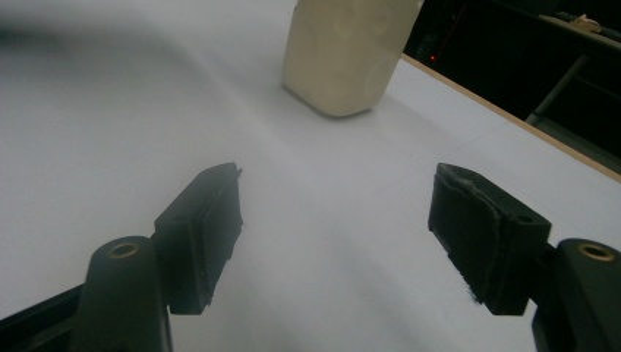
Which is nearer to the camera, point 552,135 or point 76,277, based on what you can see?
point 76,277

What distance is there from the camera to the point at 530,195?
0.27 meters

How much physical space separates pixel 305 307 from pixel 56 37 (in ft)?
0.99

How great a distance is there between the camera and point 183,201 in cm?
7.7

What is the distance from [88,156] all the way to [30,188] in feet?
0.10

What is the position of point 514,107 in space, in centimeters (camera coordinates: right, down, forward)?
(94.8, -31.4, 146.3)

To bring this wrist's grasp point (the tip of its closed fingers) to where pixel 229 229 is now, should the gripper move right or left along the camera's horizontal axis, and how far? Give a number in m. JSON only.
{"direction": "left", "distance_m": 0.032}

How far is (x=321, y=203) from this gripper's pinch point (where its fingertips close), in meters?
0.09

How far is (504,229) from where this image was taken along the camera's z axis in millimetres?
71

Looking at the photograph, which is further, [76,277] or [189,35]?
[189,35]

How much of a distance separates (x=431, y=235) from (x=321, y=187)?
2.98 inches

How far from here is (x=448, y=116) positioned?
35.6 cm

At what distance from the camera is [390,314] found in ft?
0.49

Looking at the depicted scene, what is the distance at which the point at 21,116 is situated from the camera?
0.19 meters

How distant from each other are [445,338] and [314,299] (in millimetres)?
65

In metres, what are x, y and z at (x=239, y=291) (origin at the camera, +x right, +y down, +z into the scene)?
(-0.031, 0.051, 0.140)

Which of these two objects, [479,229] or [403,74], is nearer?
[479,229]

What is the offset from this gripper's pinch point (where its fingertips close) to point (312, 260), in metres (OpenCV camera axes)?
(-0.007, 0.037, 0.051)

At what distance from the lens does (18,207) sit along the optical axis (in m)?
0.14

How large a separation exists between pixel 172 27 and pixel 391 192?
299mm

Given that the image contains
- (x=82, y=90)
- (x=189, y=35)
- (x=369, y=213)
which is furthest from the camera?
(x=189, y=35)

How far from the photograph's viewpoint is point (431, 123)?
32.8cm

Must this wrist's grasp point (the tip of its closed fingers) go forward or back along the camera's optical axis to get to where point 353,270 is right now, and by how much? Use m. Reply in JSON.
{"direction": "forward", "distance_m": 0.052}

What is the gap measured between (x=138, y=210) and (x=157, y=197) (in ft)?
0.04

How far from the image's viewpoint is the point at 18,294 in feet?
0.39

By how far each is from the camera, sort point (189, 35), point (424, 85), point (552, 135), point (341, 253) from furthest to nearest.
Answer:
point (552, 135) → point (424, 85) → point (189, 35) → point (341, 253)

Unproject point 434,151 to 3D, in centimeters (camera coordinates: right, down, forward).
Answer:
(11.1, -2.1, 28.4)
